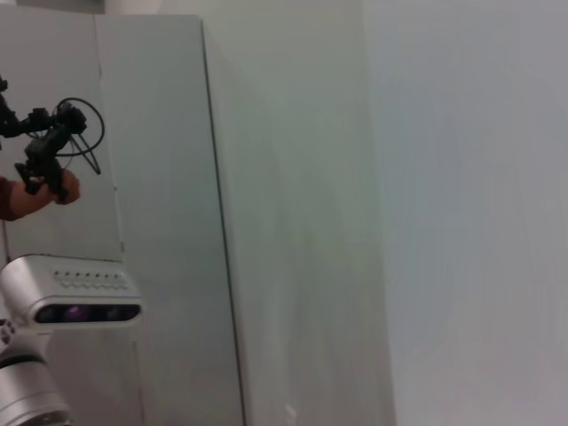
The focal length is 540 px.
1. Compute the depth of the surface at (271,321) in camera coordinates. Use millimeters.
about 1780 mm
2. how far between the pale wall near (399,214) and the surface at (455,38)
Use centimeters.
about 23.5 cm
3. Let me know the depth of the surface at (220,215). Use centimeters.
about 212.5 cm
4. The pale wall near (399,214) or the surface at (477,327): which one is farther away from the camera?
the pale wall near (399,214)
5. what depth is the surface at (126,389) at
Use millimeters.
about 2121 mm
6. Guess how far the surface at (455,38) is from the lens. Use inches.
about 22.3 in
